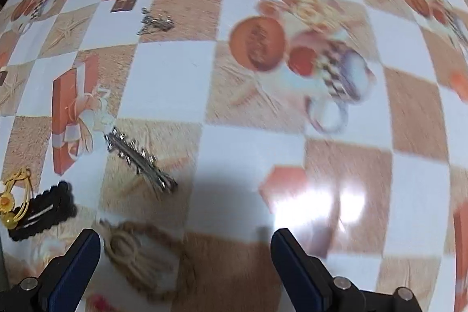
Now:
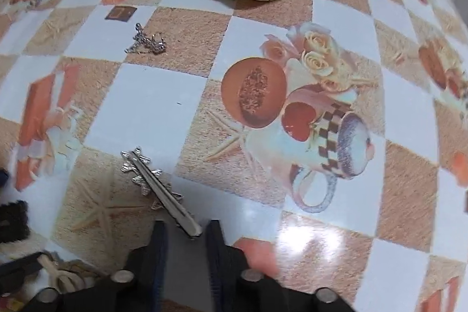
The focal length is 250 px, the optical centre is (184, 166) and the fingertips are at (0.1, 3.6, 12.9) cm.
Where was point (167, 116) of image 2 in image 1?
[188, 77]
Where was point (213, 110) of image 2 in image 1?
[226, 64]
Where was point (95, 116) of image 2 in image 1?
[123, 92]
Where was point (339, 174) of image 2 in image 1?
[347, 99]
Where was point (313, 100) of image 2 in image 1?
[311, 42]
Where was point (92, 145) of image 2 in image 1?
[125, 116]
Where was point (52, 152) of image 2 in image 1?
[88, 131]
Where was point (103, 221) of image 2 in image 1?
[148, 179]
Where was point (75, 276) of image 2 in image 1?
[127, 235]
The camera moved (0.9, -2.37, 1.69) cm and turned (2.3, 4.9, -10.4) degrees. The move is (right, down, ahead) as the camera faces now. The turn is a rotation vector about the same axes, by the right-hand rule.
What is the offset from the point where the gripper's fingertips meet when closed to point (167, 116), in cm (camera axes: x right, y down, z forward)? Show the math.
In image 1: (188, 77)
Lens distortion: too large to triangulate
Depth by eye ≈ 15.0 cm
Right of the camera = (x - centre x) * depth / focal length = (167 - 184) * 15.0 / 250 = -1.0 cm
Down from the camera = (y - centre y) * depth / focal length = (116 - 166) * 15.0 / 250 = -3.0 cm
Offset = (right, down, depth) - fingertips = (-1.0, -3.0, 15.0) - (0.1, 3.6, 12.9) = (-1.1, -6.6, 2.1) cm
Between the fingers? no
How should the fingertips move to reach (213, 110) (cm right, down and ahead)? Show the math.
In image 1: (226, 64)
Lens distortion: too large to triangulate
Depth by eye ≈ 14.7 cm
Right of the camera = (x - centre x) * depth / focal length = (213 - 184) * 14.7 / 250 = 1.7 cm
Down from the camera = (y - centre y) * depth / focal length = (110 - 166) * 14.7 / 250 = -3.3 cm
Offset = (right, down, depth) - fingertips = (1.7, -3.3, 14.7) - (0.1, 3.6, 12.9) = (1.6, -6.9, 1.8) cm
Between the fingers? no
